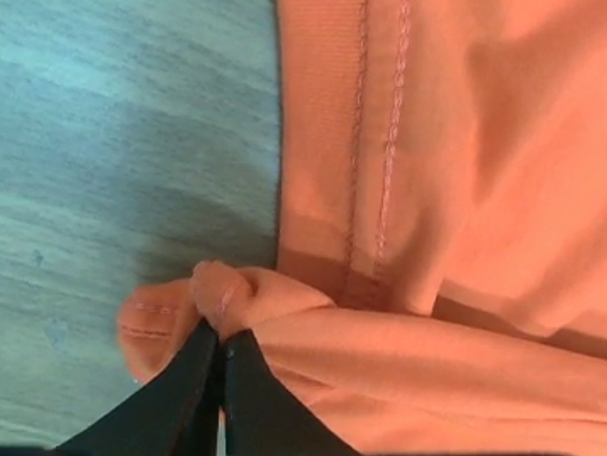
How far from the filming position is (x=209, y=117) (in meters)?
0.157

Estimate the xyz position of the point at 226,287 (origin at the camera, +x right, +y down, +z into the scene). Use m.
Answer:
(-0.017, 0.013, 0.146)

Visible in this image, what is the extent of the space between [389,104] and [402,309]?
0.054 metres

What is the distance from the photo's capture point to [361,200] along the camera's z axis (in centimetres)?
16.2

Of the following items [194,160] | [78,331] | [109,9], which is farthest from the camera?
[78,331]

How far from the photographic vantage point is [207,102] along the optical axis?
0.509 feet

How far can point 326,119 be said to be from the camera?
15.6 centimetres

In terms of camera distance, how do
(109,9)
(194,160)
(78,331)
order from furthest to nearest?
(78,331) > (194,160) > (109,9)

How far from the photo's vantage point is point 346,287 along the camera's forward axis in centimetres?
17.5

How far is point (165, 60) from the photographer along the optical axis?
14.9 centimetres

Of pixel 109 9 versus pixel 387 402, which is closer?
pixel 109 9

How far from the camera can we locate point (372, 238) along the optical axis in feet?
0.548

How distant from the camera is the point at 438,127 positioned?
0.503 ft

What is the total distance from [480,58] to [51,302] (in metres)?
0.126

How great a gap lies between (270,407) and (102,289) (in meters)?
0.100

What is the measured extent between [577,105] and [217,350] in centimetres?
10.5

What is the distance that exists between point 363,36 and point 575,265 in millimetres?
91

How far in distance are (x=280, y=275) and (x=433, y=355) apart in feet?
0.167

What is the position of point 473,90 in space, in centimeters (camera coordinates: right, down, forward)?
(3.9, -3.1, 15.6)

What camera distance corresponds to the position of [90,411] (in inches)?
7.83

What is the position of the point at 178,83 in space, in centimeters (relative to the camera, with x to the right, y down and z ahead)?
(-2.9, -3.3, 15.2)

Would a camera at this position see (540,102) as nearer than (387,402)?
Yes
